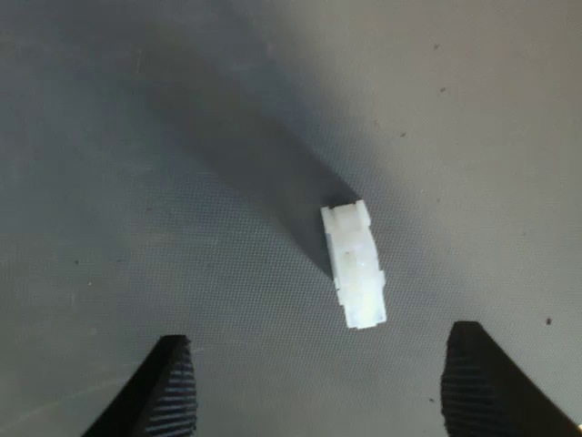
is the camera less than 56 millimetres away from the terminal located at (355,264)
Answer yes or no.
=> No.
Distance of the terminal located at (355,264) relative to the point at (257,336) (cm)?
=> ~5.1 centimetres
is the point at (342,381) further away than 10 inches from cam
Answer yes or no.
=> No.
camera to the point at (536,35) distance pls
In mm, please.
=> Depth: 129 millimetres.
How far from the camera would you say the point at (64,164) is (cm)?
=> The depth is 14.1 centimetres.
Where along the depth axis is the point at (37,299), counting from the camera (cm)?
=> It's about 15.7 centimetres away.
